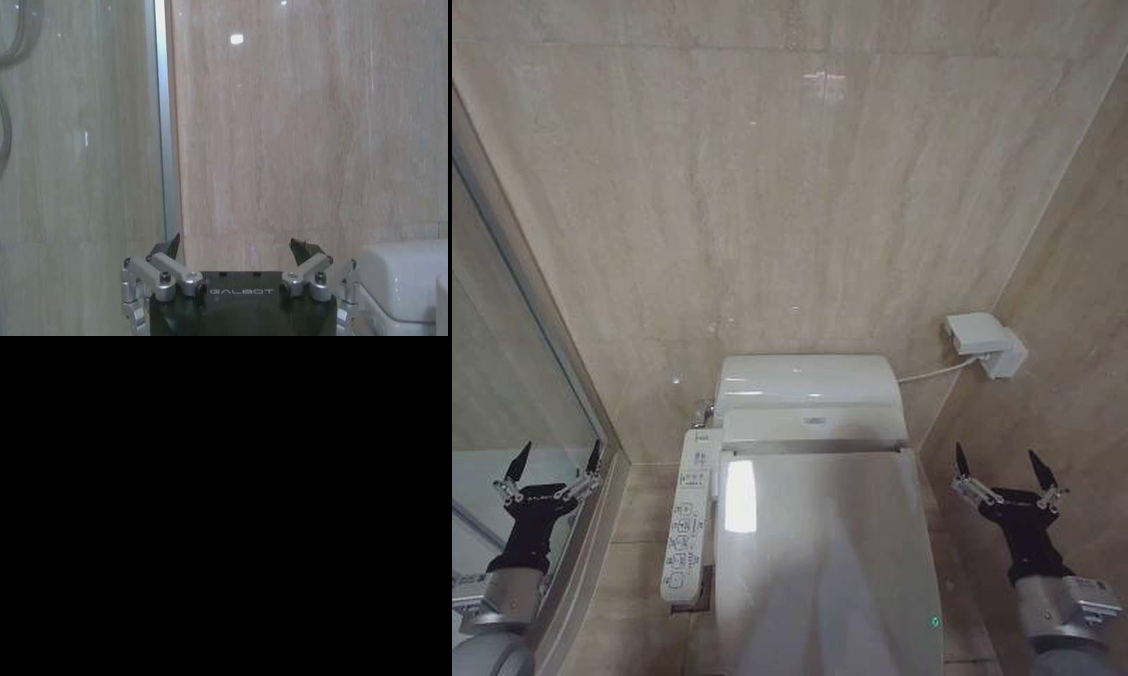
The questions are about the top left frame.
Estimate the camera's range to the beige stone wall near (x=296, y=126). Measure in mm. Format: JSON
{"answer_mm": 520}
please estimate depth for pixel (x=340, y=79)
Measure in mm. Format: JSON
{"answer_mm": 509}
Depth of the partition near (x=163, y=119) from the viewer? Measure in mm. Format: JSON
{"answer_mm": 516}
